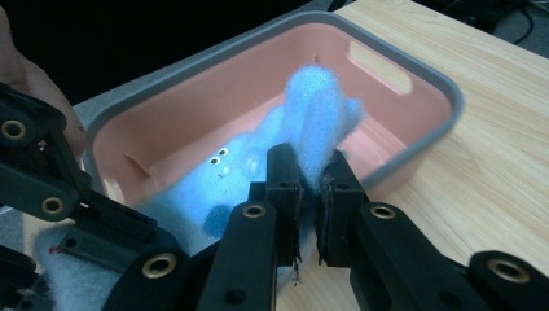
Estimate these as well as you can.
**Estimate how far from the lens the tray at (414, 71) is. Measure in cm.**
23.4 cm.

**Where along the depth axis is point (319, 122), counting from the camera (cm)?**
8.6 cm.

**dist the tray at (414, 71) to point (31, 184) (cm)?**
25.4 cm.

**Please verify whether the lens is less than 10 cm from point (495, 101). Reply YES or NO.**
NO.

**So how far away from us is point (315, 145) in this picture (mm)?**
88 mm.

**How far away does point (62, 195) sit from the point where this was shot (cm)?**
7.8 cm.

